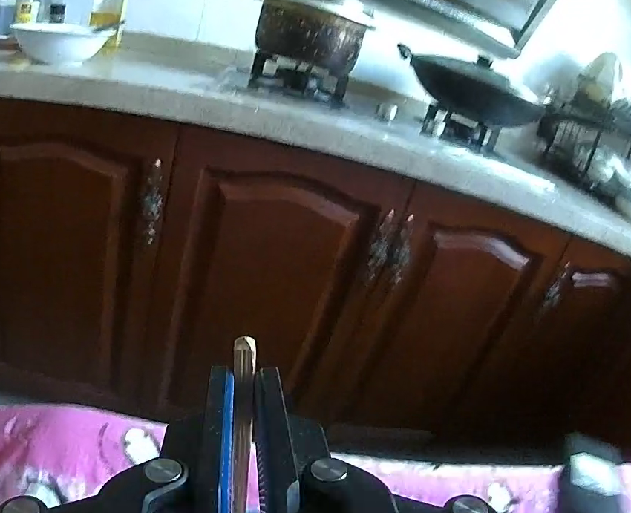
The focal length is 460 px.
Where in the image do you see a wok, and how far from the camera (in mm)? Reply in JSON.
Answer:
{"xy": [476, 93], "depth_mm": 883}

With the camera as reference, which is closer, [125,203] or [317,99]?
[125,203]

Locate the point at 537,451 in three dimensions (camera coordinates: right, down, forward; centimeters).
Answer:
(72.0, 59.0, 122.7)

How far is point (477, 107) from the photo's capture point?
0.912 metres

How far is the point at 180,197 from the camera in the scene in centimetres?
70.8

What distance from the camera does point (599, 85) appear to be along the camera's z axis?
1108mm

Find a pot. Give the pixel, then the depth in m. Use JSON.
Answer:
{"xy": [309, 30], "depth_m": 0.763}

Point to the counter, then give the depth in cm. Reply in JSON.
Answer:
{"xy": [172, 86], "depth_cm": 63.4}

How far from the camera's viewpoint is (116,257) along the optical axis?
74.2cm

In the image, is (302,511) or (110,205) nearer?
(302,511)

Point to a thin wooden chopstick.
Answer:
(243,457)

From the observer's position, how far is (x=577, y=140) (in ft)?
4.010

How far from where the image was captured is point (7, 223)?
674 millimetres

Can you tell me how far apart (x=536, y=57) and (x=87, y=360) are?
1454 mm

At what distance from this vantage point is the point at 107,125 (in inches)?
24.81

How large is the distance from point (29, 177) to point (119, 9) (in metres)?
0.468

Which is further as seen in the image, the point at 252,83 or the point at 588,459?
the point at 252,83

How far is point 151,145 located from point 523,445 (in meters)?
1.272

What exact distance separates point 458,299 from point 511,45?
2.585ft

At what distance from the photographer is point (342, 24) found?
2.514ft

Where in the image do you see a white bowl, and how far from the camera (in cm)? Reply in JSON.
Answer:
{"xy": [59, 43], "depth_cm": 59.3}

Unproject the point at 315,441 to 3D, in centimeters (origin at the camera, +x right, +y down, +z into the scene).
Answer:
(0.1, 4.1, 9.7)

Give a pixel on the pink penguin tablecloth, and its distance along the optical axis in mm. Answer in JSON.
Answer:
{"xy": [68, 457], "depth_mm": 325}
